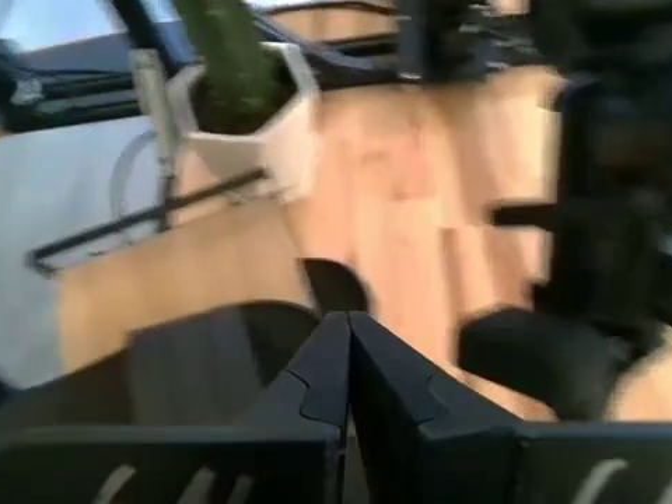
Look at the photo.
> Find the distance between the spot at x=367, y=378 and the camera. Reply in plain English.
I'd say 3.2 in.
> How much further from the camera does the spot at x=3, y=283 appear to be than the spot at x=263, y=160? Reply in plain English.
By about 42.9 in.
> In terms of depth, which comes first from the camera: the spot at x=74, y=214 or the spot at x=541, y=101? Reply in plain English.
The closer one is the spot at x=541, y=101.
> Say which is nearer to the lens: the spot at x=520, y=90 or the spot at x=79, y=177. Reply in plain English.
The spot at x=520, y=90 is closest.
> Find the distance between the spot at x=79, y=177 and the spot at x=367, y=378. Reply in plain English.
Looks like 76.7 in.
